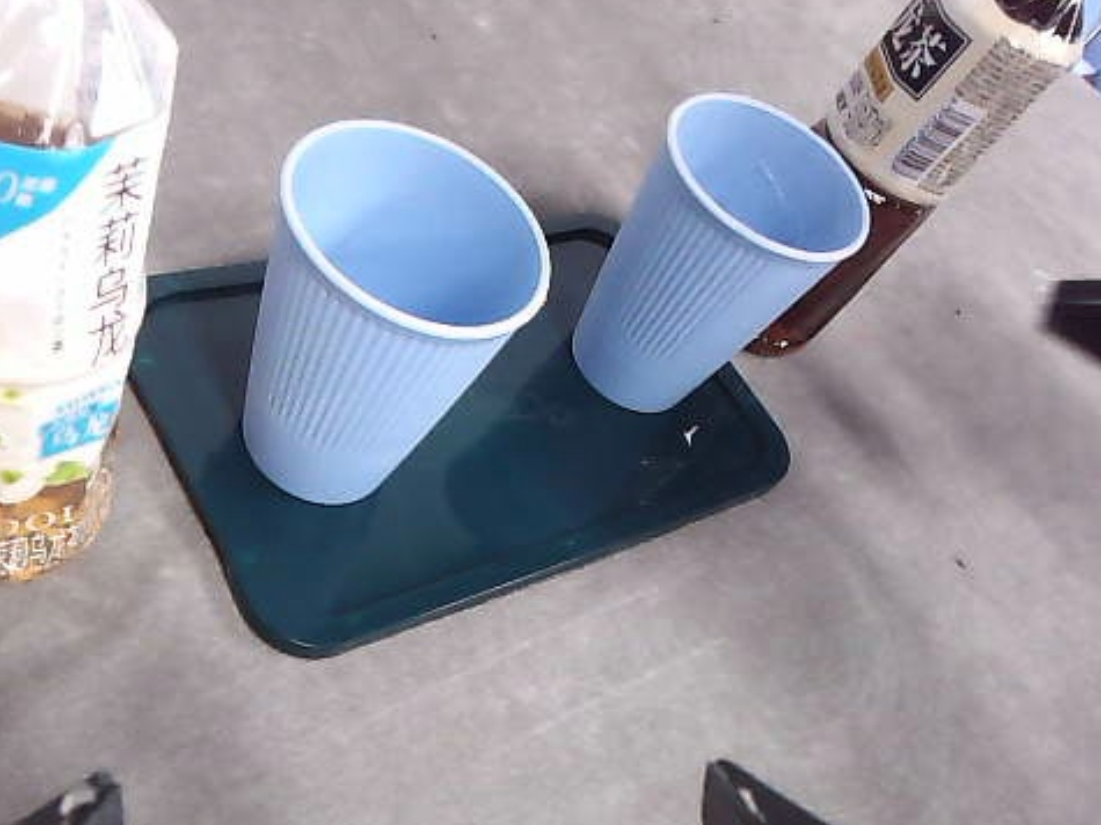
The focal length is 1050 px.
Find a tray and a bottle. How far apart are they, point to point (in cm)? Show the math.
Tray: pixel (541, 476), depth ≈ 42.4 cm
Bottle: pixel (967, 56), depth ≈ 38.8 cm
Offset across the image ≈ 21.4 cm
Depth offset = 42.4 − 38.8 = 3.6 cm
Total distance = √(offset across the image² + depth offset²) = √(21.4² + 3.6²) = 21.7 cm
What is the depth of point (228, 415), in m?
0.383
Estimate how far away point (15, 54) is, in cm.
18.9
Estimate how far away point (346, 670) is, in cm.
35.3
